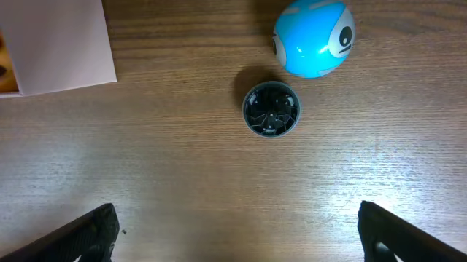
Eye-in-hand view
Suppose a haze effect is added that grows stronger toward the top of the picture; which of the black disc or the blue ball looks hazier?
Options: the blue ball | the black disc
-> the blue ball
Suppose a haze effect is added that grows stronger toward the bottom of the picture; which of the blue ball or the black disc looks hazier?
Options: the blue ball | the black disc
-> the black disc
In the camera image, does the blue ball fail to be on the gripper's left?
Options: no | yes
-> yes
